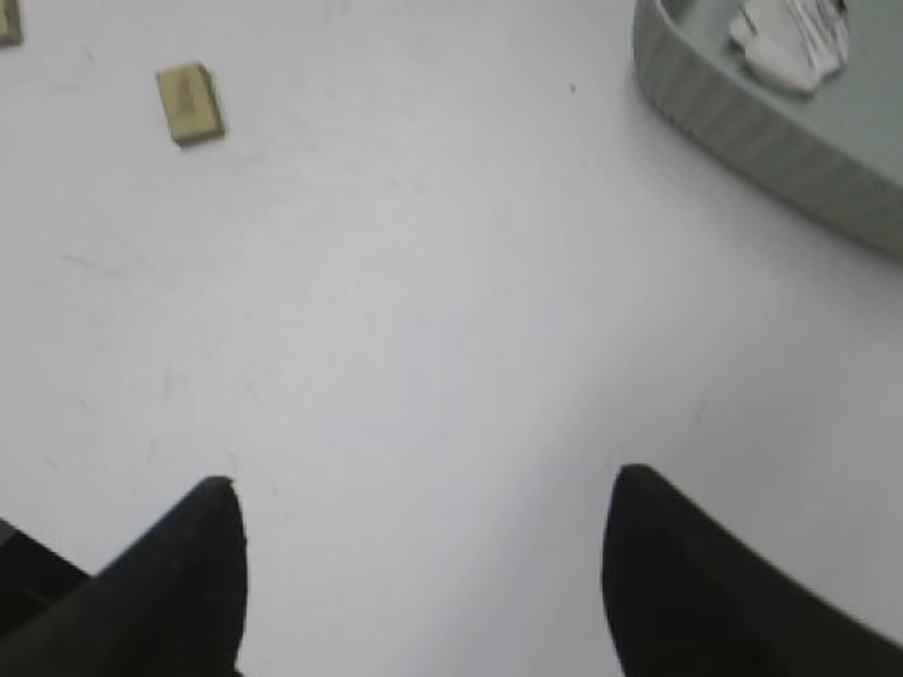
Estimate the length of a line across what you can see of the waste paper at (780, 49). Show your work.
Real size ≈ 4.5 cm
Edges: (736, 49), (847, 49)
Apparent size = 847 − 736 = 111 px
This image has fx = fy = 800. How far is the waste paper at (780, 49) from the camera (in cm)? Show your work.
Depth = focal length × real size / apparent size = 800 × 4.5 / 111 = 32.4 cm
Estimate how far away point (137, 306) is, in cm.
36.8
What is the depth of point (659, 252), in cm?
35.1
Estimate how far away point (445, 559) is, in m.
0.359
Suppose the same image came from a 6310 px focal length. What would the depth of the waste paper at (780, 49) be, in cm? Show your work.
Depth = focal length × real size / apparent size = 6310 × 4.5 / 111 = 255.8 cm
